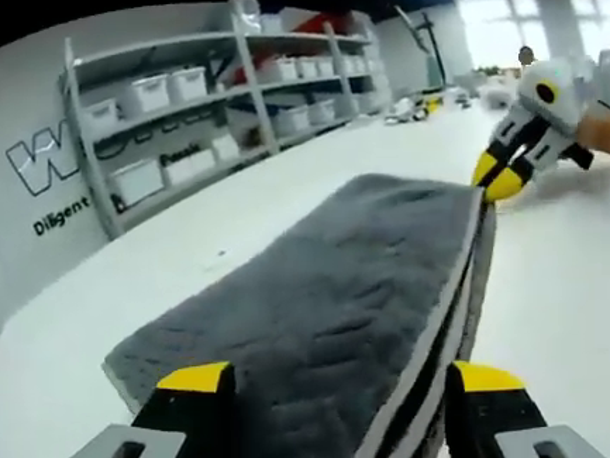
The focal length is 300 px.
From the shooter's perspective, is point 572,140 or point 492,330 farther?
point 572,140

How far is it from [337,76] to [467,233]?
11.793ft

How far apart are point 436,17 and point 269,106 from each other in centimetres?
416.6

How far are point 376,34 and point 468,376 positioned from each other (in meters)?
6.430

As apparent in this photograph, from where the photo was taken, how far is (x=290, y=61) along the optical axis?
2813mm

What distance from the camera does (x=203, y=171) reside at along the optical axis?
237.2cm

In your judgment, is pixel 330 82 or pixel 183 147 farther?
pixel 330 82

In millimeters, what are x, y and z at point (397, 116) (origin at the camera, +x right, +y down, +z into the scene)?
(369, -461, 1116)

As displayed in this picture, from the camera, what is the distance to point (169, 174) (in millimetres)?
2192

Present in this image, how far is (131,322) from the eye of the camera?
28.4cm

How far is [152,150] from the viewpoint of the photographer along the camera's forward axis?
7.928ft

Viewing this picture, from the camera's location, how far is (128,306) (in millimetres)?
323

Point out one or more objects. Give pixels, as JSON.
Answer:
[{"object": "folded towel", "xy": [330, 306]}, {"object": "shelving", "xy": [203, 109]}]

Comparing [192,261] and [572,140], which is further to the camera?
[192,261]

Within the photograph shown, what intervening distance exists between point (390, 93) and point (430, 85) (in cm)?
360.1

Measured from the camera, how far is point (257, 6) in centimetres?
243.4

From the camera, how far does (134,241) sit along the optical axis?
0.648 m

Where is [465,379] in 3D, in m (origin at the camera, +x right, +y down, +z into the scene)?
(0.055, 0.053, 0.084)
